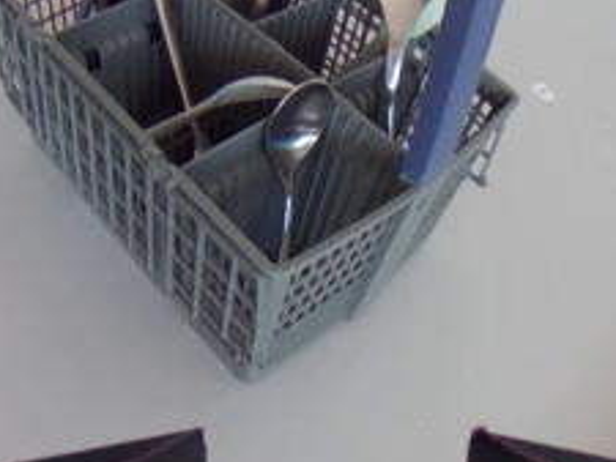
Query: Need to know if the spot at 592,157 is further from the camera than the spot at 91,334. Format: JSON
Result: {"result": true}
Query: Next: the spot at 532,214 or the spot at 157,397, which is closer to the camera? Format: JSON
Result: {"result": "spot at 157,397"}
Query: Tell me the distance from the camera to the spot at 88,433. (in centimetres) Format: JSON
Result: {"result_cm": 26.7}
